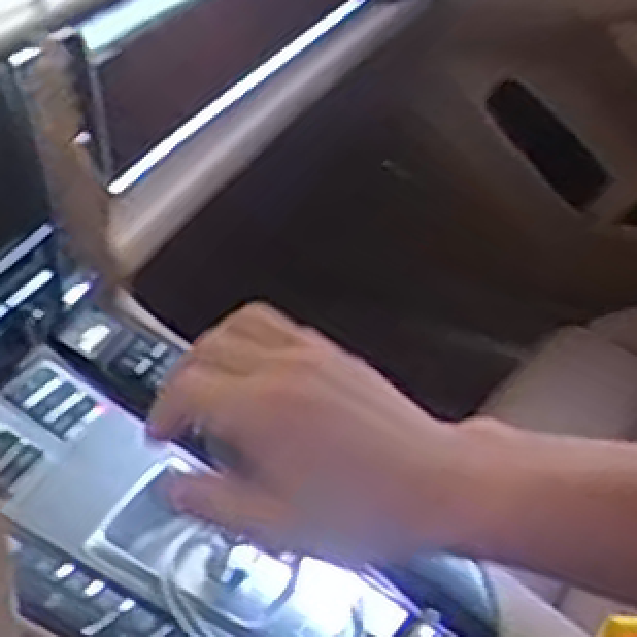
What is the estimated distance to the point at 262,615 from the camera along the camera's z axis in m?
0.76

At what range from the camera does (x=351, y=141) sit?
136.5cm

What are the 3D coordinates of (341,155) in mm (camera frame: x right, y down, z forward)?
(23, -166, 1380)

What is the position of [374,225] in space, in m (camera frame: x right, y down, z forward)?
(0.059, -0.099, 1.449)

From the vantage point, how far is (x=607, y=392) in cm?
126.1

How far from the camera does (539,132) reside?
136.9cm

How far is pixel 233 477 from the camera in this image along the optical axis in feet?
1.96

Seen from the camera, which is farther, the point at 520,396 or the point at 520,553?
the point at 520,396

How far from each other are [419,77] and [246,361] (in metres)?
0.77

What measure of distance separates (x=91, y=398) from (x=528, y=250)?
72.1 cm

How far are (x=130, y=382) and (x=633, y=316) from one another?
561 mm

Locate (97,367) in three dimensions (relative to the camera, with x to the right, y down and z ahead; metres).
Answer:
(-0.138, 0.031, 0.848)

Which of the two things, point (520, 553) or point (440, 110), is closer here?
point (520, 553)

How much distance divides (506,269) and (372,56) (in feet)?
1.02

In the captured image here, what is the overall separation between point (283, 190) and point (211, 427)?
83.9cm

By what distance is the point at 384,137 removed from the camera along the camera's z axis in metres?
1.36

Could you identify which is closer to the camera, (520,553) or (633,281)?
(520,553)

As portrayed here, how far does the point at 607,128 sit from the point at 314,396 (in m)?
0.85

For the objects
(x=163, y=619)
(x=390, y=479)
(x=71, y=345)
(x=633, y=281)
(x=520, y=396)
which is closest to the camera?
(x=390, y=479)

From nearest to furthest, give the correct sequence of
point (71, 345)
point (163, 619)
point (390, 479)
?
point (390, 479), point (163, 619), point (71, 345)

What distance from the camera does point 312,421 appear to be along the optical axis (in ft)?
1.87

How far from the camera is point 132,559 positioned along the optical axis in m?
0.75

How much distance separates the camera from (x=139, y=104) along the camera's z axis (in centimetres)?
133.0
